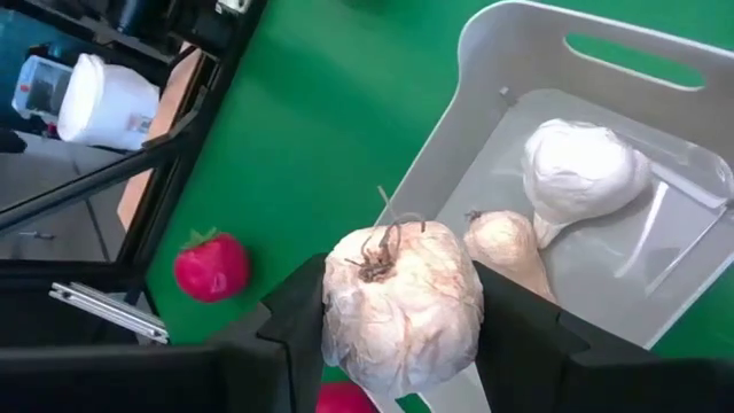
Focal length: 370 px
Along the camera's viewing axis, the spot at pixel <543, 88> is 0.230 m out.
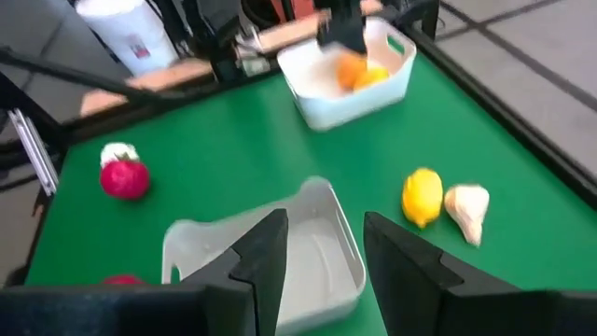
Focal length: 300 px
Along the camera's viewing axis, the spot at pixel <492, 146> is 0.420 m out.
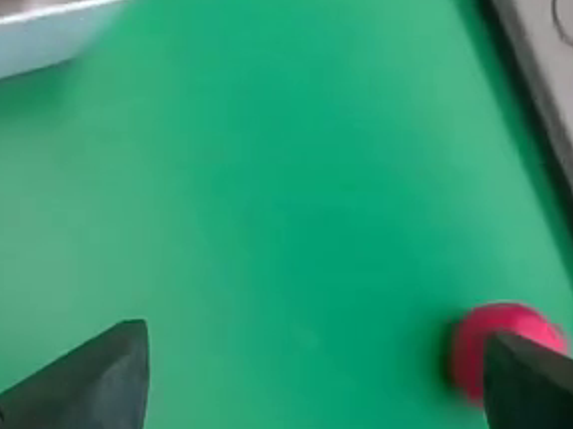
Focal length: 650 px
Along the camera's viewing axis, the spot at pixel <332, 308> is 0.376 m out.
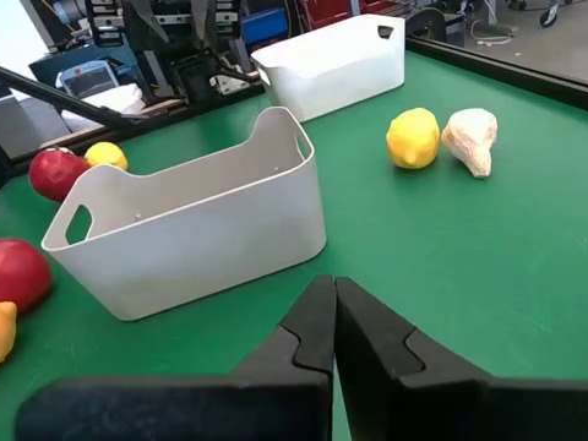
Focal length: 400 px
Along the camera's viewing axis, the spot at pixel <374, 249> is 0.297 m out.
